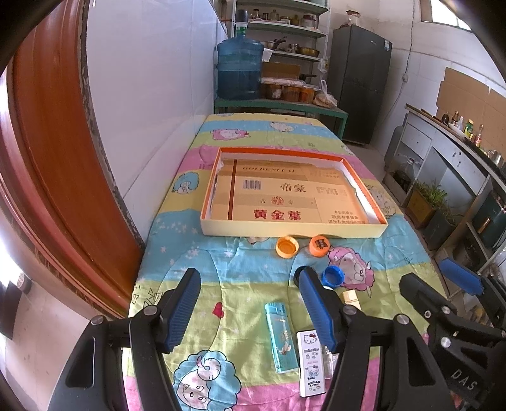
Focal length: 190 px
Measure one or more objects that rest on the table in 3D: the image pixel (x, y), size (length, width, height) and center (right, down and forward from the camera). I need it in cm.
shallow cardboard box: [378, 223], [34.1, 24.3, 3.0], [7.8, -3.8, 35.6] cm

